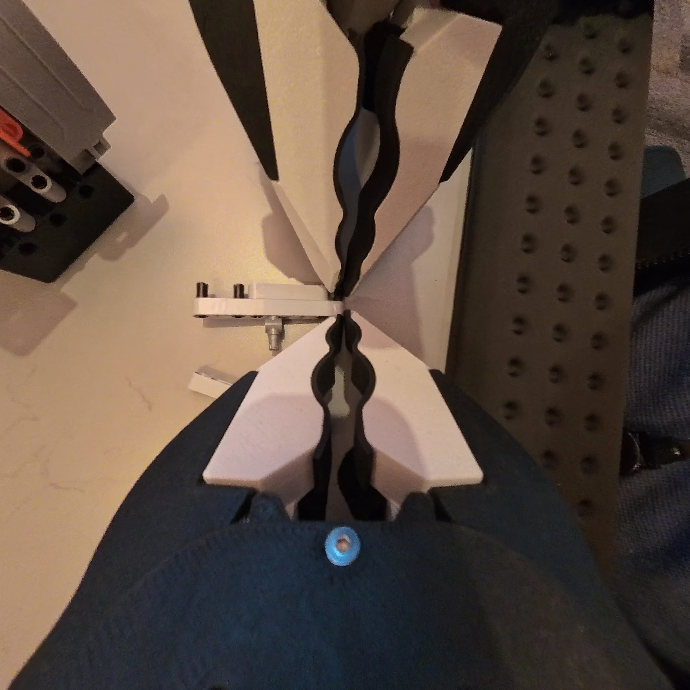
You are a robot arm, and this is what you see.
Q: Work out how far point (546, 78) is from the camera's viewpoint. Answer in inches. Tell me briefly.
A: Maybe 6.2 inches.
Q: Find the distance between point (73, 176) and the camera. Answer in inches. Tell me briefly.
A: About 4.6 inches.
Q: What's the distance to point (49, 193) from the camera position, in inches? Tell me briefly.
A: Approximately 4.3 inches.
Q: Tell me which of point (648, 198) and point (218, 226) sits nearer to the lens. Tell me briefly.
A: Point (218, 226), I think.
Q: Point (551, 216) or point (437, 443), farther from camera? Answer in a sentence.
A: The farther one is point (551, 216).
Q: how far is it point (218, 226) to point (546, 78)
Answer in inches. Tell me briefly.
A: Around 7.6 inches, point to point.
